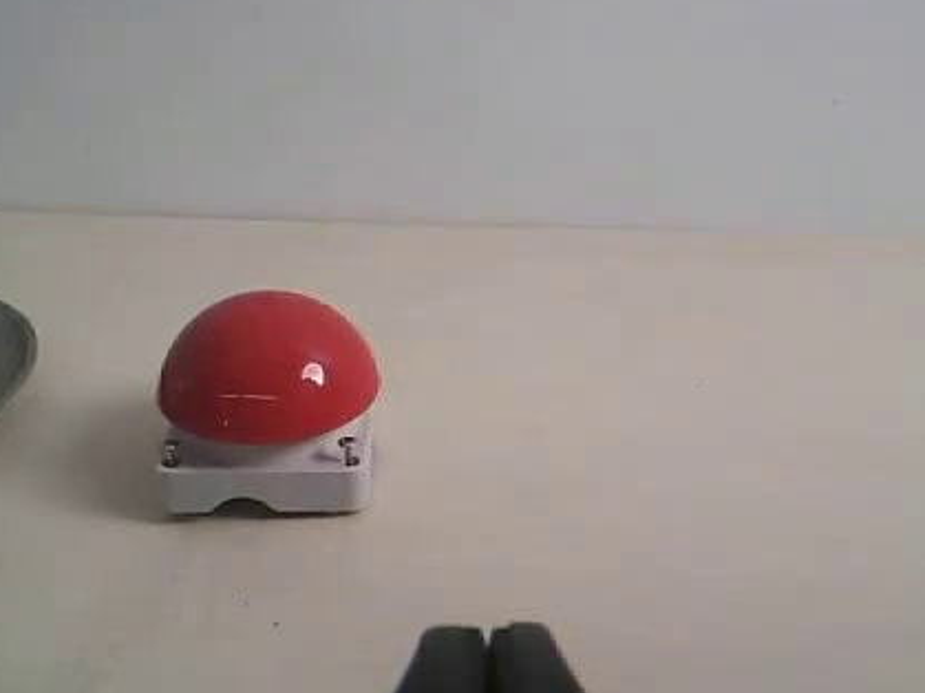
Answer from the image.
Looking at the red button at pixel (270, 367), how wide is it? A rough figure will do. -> About 8 cm
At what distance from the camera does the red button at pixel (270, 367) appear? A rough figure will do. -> About 41 cm
